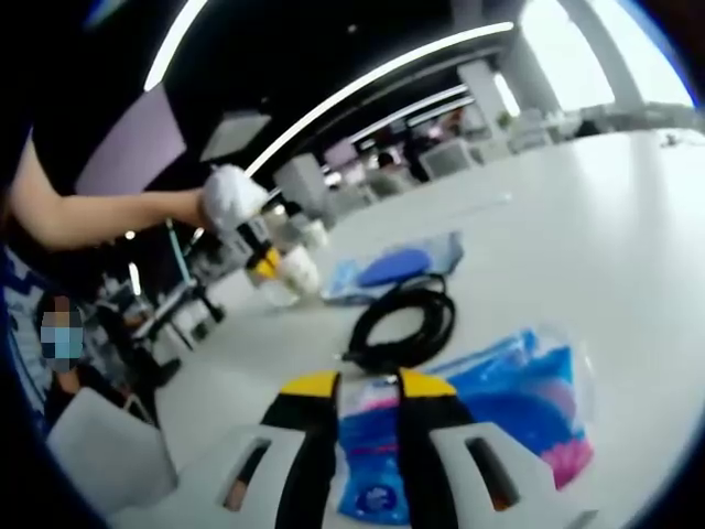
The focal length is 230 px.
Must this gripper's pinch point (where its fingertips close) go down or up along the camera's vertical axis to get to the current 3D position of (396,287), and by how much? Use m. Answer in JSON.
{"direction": "up", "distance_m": 0.035}

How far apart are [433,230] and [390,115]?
16.631 feet

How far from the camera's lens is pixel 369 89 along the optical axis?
12.944ft

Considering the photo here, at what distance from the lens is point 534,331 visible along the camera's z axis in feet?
0.431

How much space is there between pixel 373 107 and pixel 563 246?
17.561ft

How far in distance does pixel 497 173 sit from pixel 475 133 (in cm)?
481.0

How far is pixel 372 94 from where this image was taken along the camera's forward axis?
3987 mm

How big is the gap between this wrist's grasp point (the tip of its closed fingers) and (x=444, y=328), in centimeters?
8.0

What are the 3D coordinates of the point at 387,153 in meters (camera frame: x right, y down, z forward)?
(0.271, -1.283, 2.366)

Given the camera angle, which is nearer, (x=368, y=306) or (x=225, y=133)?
(x=368, y=306)

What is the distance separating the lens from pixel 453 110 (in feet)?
12.999

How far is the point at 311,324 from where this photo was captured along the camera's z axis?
318 millimetres

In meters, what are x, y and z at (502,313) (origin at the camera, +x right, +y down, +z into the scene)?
(0.115, 0.036, 0.165)

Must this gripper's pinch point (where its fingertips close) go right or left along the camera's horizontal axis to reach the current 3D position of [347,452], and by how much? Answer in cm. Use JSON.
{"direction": "left", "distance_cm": 2.0}

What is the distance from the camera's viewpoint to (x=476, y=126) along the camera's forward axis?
3.923 m

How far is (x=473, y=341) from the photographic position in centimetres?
16.0

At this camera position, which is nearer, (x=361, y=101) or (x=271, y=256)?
(x=271, y=256)

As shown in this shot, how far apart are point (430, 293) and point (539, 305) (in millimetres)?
110

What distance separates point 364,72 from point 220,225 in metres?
4.151

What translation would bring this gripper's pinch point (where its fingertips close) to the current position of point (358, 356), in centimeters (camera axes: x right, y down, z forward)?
(-1.5, 1.5, 5.3)

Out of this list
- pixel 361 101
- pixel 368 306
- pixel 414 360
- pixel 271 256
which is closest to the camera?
pixel 414 360

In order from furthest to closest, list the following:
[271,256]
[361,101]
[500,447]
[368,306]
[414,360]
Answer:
[361,101] > [271,256] > [368,306] > [414,360] > [500,447]

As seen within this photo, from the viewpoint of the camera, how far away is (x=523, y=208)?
304 mm

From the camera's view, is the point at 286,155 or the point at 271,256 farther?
the point at 286,155

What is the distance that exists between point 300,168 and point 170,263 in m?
4.417

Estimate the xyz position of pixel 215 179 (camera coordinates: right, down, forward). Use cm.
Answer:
(-17.2, -10.5, 21.8)

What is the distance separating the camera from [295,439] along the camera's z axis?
52 mm
